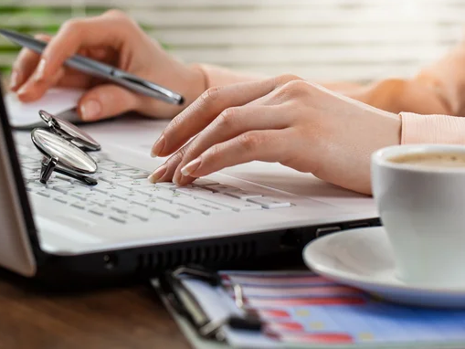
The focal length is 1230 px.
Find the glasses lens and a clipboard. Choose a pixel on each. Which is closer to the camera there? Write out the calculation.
Glasses lens: at (63, 151), depth ~ 82.6 cm
Clipboard: at (195, 307), depth ~ 64.4 cm
Depths: 64.4 < 82.6
Closer: clipboard
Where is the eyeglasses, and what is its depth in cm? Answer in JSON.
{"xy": [65, 150], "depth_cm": 82.7}
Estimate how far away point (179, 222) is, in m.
0.712
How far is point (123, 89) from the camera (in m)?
1.203
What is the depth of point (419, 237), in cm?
66.5
